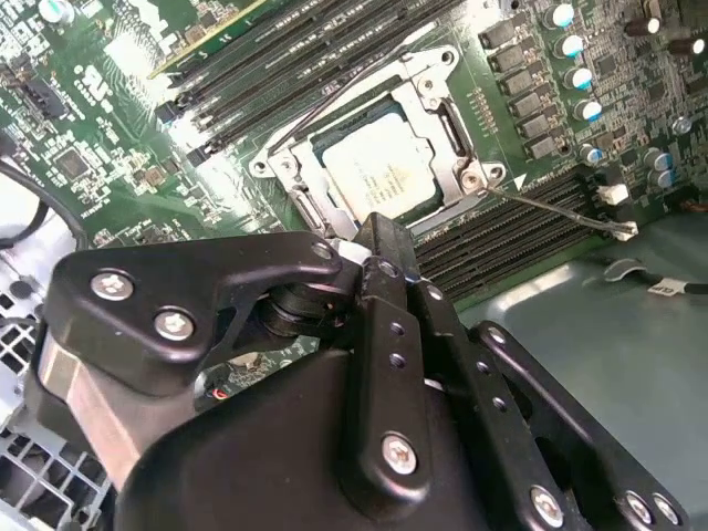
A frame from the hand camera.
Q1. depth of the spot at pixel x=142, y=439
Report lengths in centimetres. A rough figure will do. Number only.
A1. 6

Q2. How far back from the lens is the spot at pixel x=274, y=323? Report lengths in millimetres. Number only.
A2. 112

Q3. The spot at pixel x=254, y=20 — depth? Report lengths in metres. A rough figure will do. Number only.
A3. 0.16

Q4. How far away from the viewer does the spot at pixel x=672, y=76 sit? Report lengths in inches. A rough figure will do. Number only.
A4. 7

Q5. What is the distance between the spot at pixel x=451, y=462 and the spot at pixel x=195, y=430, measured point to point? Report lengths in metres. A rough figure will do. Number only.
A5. 0.04

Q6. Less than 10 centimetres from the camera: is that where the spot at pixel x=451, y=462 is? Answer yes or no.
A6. yes

